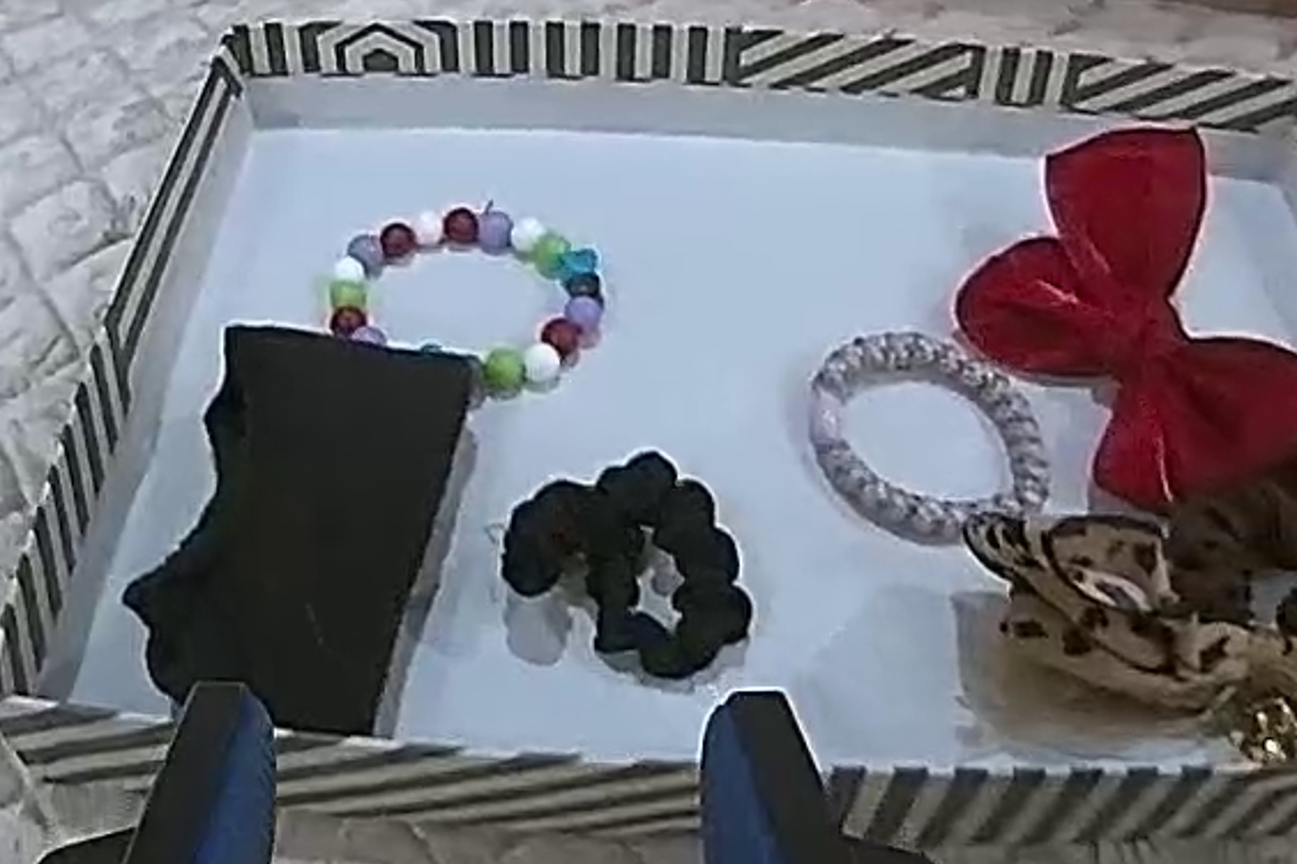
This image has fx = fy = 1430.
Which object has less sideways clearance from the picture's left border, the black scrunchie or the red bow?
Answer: the black scrunchie
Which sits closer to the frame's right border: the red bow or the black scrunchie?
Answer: the red bow
